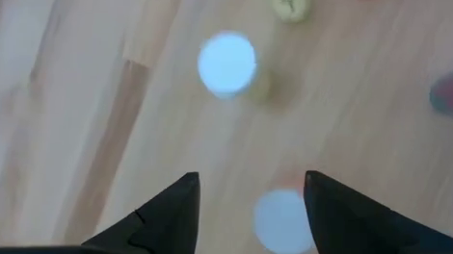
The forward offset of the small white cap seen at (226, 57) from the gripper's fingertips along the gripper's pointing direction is 4.3 centimetres.
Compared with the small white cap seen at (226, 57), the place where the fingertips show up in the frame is lower.
